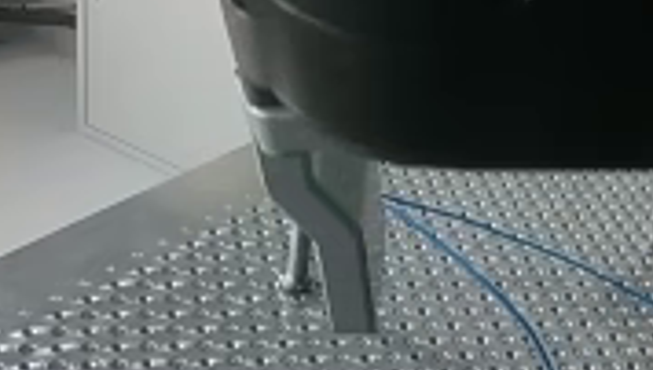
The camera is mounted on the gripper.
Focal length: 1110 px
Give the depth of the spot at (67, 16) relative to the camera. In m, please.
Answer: Roughly 2.39 m
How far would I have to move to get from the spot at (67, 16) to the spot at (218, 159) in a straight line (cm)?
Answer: Roughly 170 cm
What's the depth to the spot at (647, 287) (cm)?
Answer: Roughly 70 cm
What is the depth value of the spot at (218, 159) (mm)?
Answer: Roughly 780 mm
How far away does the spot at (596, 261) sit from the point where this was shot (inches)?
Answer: Roughly 28 in
